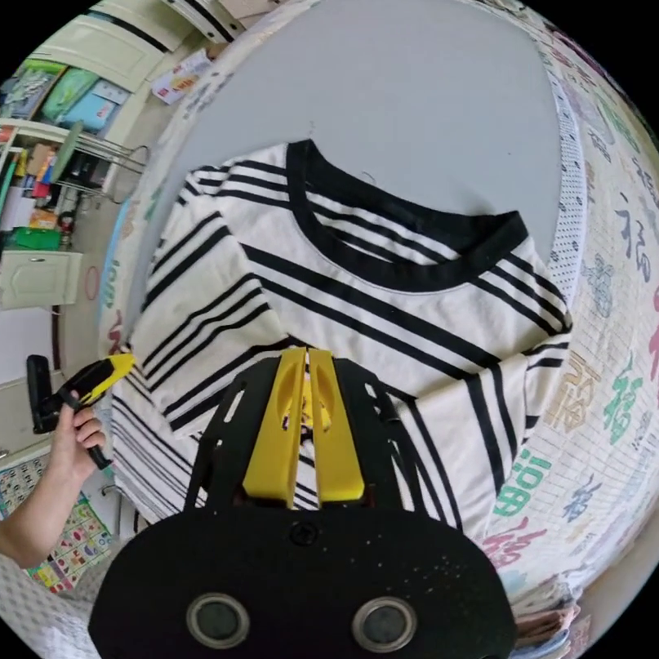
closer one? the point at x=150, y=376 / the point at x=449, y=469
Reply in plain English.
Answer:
Should be the point at x=449, y=469.
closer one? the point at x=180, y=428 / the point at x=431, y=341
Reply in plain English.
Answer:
Should be the point at x=431, y=341.
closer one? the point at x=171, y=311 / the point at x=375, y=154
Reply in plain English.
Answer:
Should be the point at x=375, y=154.
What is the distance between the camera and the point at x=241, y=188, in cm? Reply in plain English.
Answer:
About 20.0 centimeters from the camera.
